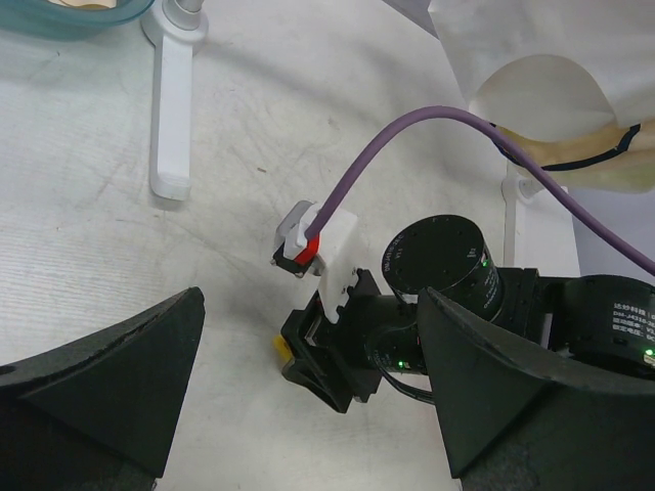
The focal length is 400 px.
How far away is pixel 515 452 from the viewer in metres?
0.073

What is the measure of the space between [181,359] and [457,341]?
83 mm

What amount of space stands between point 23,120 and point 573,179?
507mm

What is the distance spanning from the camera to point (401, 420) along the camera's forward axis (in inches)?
18.25

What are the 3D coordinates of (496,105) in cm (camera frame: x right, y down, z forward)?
(18.2, -15.3, 42.4)

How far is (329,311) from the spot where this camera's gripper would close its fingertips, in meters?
0.130

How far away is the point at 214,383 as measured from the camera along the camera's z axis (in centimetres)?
35.4

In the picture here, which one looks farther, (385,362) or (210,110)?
(210,110)

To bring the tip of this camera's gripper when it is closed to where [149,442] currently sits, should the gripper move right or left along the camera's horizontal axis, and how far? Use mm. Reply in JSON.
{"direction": "left", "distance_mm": 41}

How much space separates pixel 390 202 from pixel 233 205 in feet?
0.725

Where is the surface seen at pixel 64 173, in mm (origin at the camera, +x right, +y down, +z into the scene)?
(-211, -62, 322)

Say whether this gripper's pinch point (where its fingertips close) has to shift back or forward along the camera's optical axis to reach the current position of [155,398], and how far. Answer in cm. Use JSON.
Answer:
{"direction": "back", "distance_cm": 4.3}

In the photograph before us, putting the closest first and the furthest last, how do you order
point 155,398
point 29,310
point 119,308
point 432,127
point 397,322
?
point 155,398 → point 397,322 → point 29,310 → point 119,308 → point 432,127

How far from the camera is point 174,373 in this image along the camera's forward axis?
120mm

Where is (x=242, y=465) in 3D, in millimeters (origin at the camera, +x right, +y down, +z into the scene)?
(-73, 190, 351)

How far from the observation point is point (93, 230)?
325 mm

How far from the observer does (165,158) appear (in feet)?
1.149

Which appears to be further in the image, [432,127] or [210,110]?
[432,127]

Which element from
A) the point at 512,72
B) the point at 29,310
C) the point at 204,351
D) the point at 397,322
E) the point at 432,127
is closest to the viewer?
the point at 397,322

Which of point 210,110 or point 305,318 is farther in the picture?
point 210,110

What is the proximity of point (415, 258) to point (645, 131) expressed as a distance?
0.930 feet

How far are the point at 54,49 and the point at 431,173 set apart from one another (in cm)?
47.0

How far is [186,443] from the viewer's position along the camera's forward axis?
12.99 inches

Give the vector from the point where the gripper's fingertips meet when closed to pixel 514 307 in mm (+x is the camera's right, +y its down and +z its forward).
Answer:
(112, 15, 77)

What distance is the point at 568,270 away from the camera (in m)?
0.779

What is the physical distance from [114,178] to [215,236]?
0.100 meters

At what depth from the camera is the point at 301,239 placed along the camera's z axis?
23.5cm
